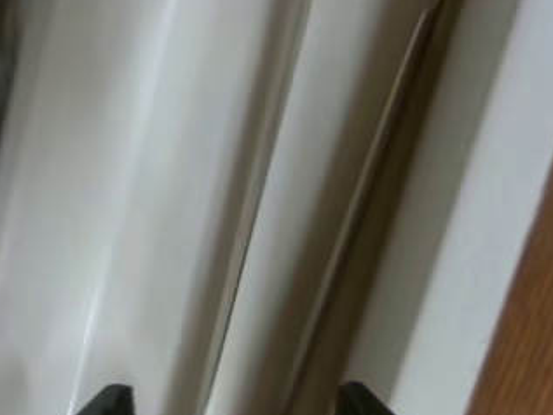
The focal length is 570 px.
I'd like the distance from the camera to the spot at pixel (x=109, y=161). Report lengths in mm.
Answer: Measured from the camera, the spot at pixel (x=109, y=161) is 161 mm away.
Camera-to-spot at pixel (x=356, y=297) range in mm?
Answer: From the viewpoint of this photo, the spot at pixel (x=356, y=297) is 165 mm away.
Quick one: how much further out is the spot at pixel (x=292, y=361) than the spot at pixel (x=435, y=258) in mm?
Answer: Seen from the camera, the spot at pixel (x=292, y=361) lies further off than the spot at pixel (x=435, y=258) by about 53 mm.
In three-dimensional space, how far apart are the spot at pixel (x=456, y=16) and the spot at pixel (x=135, y=387) in mm?
Answer: From the spot at pixel (x=456, y=16) to the spot at pixel (x=135, y=387) it is 144 mm.
How far does the spot at pixel (x=456, y=16) lie from the point of view of this shot in mm?
Answer: Measured from the camera, the spot at pixel (x=456, y=16) is 157 mm away.
